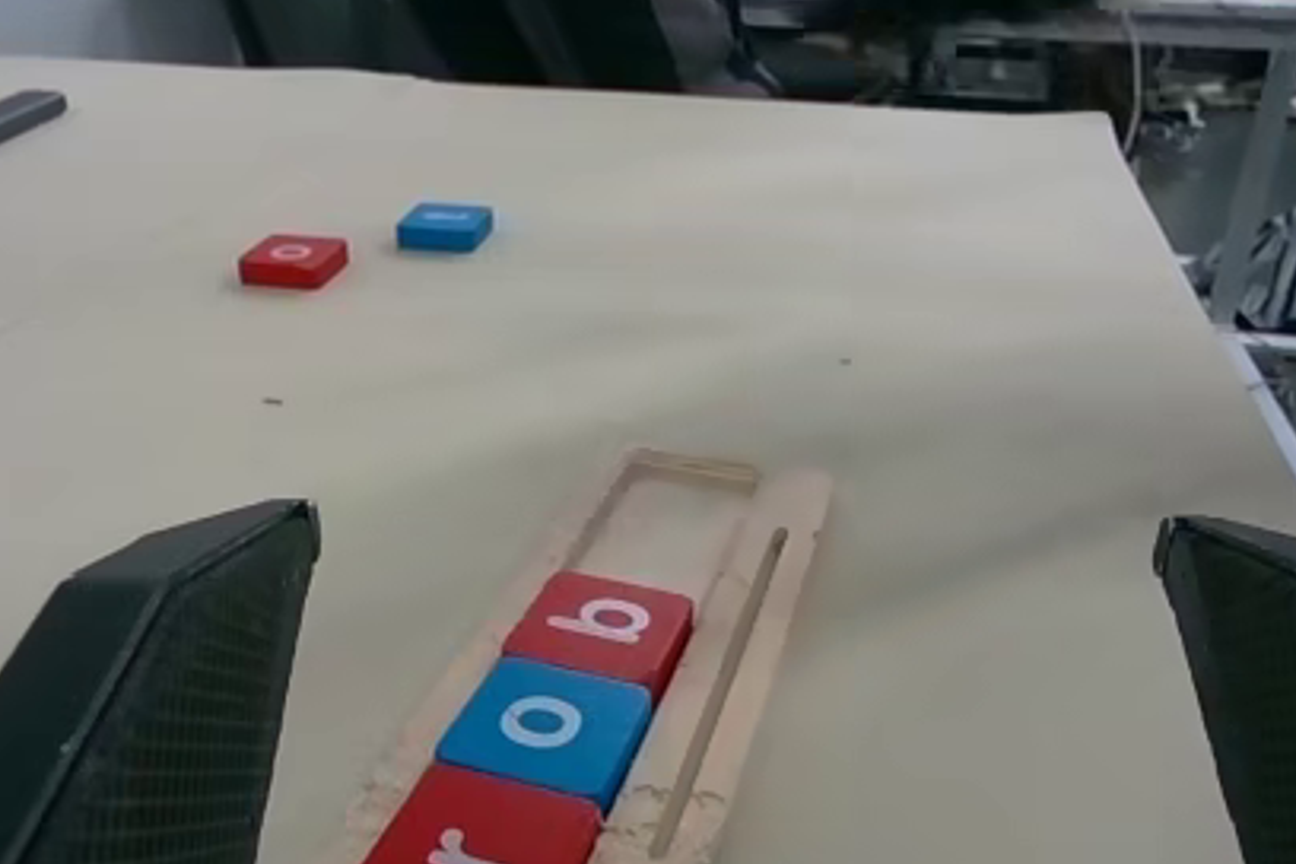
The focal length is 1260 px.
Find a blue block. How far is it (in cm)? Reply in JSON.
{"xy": [547, 729], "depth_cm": 24.4}
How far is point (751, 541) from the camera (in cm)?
32.7
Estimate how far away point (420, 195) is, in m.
0.60
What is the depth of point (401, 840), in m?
0.22
